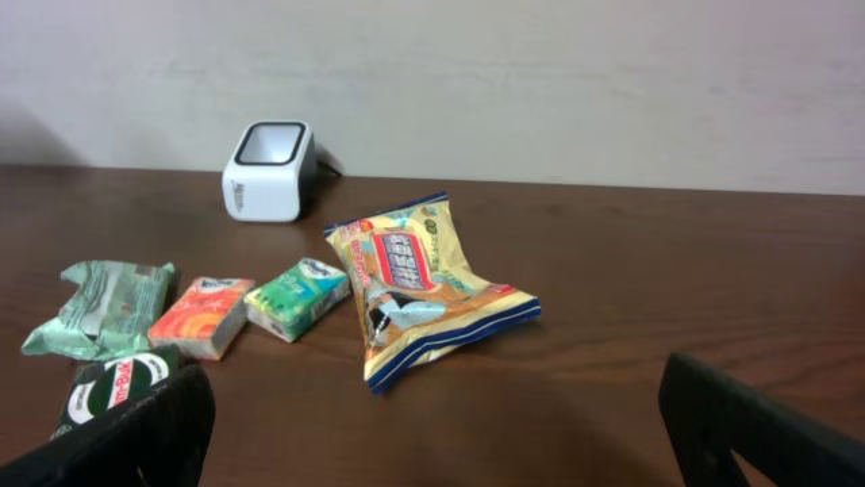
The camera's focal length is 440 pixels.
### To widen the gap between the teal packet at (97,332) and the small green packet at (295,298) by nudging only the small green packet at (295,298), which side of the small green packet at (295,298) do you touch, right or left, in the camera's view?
left

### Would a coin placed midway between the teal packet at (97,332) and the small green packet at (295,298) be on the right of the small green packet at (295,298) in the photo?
no

